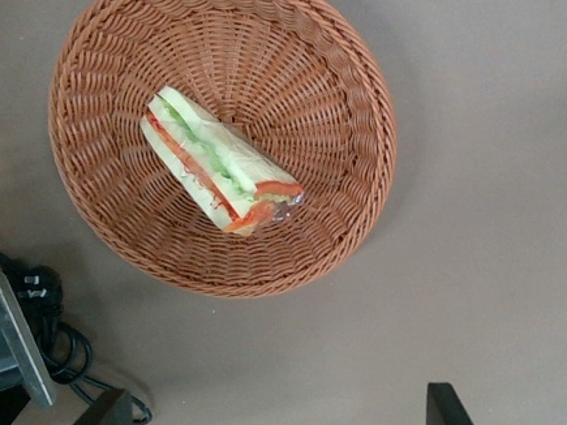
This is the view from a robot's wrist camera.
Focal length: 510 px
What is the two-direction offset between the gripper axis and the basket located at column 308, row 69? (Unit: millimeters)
Move 23 mm to the left and 136 mm up.

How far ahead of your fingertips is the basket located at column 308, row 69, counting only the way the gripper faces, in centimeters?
31.2 cm.

